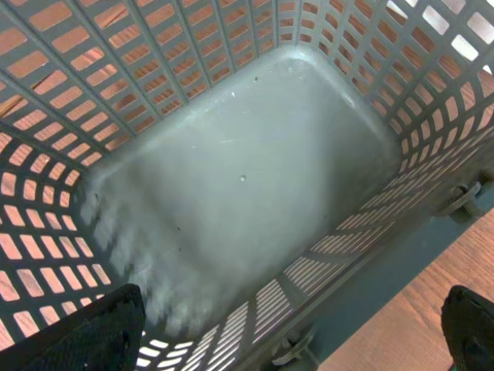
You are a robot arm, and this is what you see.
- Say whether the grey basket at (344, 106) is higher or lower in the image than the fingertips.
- higher
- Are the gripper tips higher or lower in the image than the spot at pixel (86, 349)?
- higher
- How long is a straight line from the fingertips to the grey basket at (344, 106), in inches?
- 14.4 inches
